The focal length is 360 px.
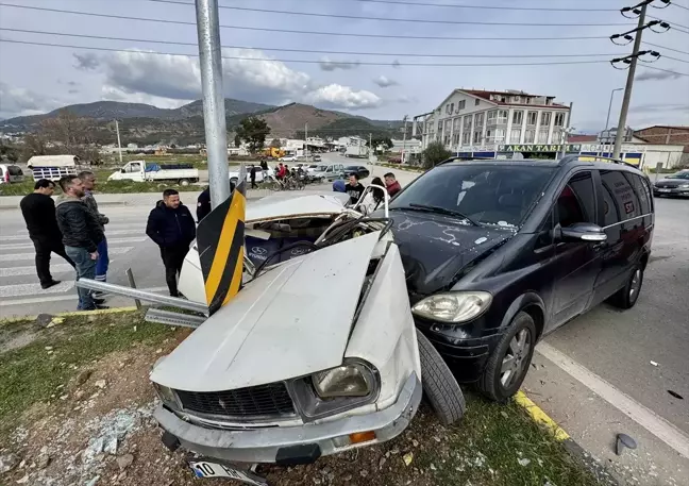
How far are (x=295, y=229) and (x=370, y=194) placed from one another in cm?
87

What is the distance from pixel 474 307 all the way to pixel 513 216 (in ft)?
3.34

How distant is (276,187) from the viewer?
24172mm

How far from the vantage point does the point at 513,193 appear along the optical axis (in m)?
3.18

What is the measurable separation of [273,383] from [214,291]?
2.62 feet

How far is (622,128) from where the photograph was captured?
51.0ft

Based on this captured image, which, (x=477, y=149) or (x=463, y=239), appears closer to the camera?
(x=463, y=239)

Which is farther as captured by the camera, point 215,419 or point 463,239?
point 463,239

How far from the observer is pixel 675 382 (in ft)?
10.2

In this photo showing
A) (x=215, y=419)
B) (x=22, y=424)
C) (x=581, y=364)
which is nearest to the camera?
(x=215, y=419)

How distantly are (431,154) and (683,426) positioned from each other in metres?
45.5

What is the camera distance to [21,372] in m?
3.20

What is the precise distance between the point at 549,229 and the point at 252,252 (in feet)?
8.33

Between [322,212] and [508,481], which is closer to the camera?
[508,481]

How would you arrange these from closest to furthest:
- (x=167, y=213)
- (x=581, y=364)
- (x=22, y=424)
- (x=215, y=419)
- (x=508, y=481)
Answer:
(x=215, y=419) → (x=508, y=481) → (x=22, y=424) → (x=581, y=364) → (x=167, y=213)

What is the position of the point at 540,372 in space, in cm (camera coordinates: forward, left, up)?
(321, -173, -114)

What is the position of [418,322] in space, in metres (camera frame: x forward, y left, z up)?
(2.45, -0.50, -0.54)

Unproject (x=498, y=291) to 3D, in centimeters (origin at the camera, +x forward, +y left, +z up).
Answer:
(243, -102, -33)

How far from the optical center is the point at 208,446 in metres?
1.67

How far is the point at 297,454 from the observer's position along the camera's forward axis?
1573 mm

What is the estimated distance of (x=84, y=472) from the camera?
222 centimetres

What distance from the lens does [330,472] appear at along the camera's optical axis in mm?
2154

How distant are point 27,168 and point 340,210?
5396cm
